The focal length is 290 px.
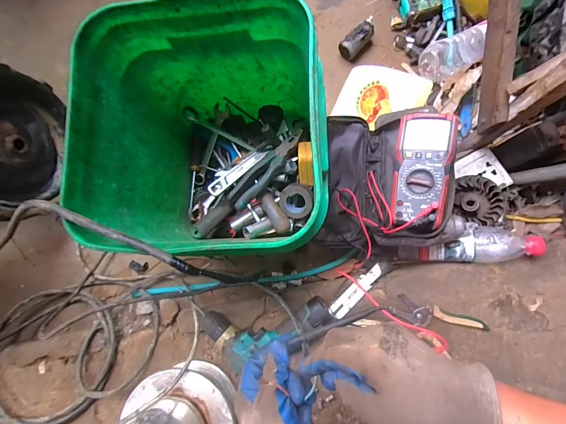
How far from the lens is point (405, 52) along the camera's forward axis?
634 millimetres

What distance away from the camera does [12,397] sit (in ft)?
2.161

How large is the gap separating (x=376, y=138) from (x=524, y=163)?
0.888 ft

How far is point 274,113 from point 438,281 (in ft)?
1.519

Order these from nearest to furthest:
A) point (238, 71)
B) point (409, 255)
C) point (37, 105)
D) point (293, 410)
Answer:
point (293, 410)
point (238, 71)
point (409, 255)
point (37, 105)

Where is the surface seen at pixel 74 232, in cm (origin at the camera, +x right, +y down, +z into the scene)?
(-23.3, 2.2, 33.0)

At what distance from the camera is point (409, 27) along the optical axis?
62.6 cm

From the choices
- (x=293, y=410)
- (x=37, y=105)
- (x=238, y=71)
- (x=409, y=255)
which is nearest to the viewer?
(x=293, y=410)

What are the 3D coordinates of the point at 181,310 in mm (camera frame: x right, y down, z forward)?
(-228, 222, 660)

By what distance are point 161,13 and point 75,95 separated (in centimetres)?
14.6

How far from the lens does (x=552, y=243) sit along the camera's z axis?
50.1cm

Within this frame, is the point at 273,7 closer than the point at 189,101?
Yes

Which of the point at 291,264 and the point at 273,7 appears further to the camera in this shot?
the point at 291,264

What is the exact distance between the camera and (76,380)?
619 mm

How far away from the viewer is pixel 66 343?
653 mm

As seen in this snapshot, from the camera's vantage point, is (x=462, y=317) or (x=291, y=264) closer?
(x=462, y=317)

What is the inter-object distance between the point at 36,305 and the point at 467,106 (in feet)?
3.596

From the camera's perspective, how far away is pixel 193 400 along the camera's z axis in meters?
0.492

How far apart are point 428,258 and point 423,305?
8.7 cm

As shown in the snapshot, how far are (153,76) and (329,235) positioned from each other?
1.336ft

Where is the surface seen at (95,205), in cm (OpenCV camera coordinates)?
(-24.7, -0.9, 38.8)

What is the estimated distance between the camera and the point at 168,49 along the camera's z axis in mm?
424

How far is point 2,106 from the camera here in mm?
533
